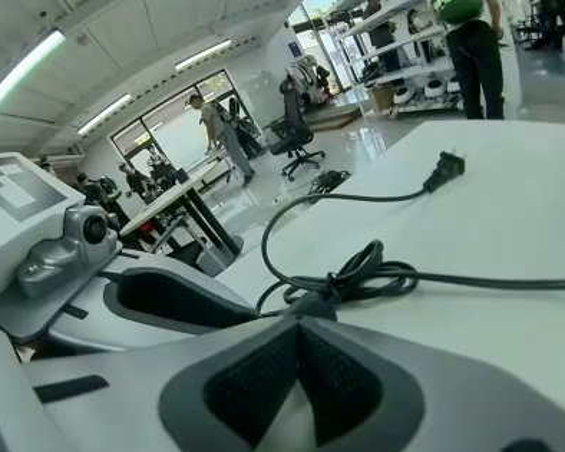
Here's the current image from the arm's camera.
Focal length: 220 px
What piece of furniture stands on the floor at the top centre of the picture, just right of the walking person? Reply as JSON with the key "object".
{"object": "office chair"}
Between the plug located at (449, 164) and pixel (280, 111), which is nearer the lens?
The plug located at (449, 164).
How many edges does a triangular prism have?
Nine
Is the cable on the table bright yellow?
No, it's black.
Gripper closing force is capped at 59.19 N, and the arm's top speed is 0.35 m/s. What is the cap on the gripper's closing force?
59.19 N
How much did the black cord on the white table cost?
Can't tell from the photo.
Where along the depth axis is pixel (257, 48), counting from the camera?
Roughly 3.94 meters.
